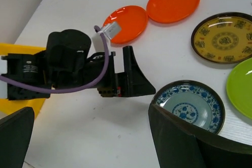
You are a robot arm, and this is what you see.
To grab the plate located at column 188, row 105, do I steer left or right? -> right
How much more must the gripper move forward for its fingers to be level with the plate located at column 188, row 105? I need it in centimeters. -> 17cm
